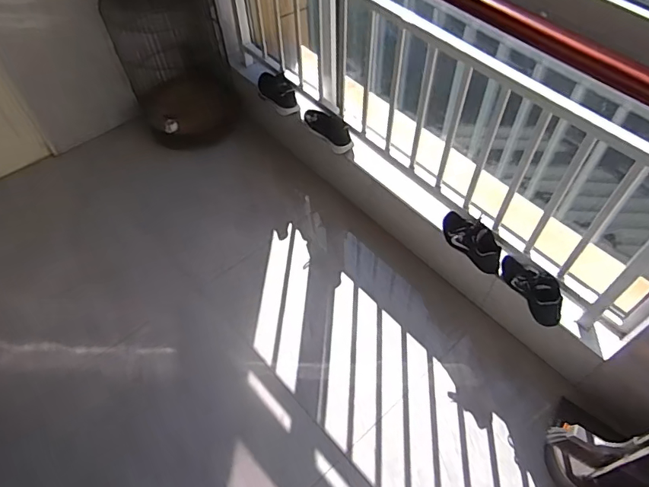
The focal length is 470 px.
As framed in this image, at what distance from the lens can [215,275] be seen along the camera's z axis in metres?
1.770

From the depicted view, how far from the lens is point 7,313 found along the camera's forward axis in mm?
1690

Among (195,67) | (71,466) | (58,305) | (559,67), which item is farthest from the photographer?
(195,67)

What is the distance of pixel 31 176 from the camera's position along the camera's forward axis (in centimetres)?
198.8

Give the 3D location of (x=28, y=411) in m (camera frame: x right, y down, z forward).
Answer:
(-0.844, 0.482, 1.434)

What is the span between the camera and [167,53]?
198.4cm

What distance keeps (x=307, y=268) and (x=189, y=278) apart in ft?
1.455

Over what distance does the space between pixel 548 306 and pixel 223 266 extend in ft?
3.722

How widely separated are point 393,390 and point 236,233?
0.842 metres

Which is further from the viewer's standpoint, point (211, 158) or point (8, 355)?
point (211, 158)

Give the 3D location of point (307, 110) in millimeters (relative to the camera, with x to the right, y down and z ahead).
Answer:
(-68, -568, 2032)

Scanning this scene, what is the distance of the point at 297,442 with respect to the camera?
4.572 ft

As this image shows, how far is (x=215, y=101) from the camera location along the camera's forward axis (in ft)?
7.059

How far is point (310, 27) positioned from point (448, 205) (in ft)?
2.776

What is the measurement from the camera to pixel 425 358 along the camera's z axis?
1580 millimetres

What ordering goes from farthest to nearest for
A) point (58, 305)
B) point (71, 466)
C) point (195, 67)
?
point (195, 67)
point (58, 305)
point (71, 466)

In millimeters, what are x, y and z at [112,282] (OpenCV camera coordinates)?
(-773, 144, 1807)

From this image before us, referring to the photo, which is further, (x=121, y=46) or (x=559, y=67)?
(x=121, y=46)

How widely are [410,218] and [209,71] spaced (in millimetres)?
1109

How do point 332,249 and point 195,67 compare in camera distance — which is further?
point 332,249

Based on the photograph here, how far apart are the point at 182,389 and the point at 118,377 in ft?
0.631

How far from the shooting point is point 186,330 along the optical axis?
1629 millimetres

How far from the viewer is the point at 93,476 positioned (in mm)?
1326
